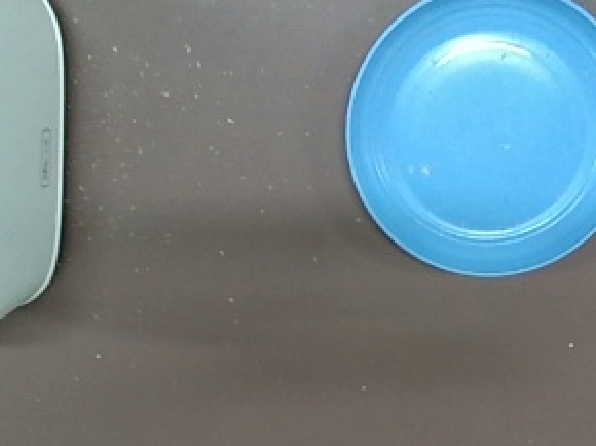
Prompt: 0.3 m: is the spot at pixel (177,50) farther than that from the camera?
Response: Yes

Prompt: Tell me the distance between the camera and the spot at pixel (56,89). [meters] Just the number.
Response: 0.546

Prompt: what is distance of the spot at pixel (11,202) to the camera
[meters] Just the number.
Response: 0.491

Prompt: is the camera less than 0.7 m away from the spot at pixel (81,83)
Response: Yes

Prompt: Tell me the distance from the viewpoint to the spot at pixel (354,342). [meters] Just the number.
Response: 0.593

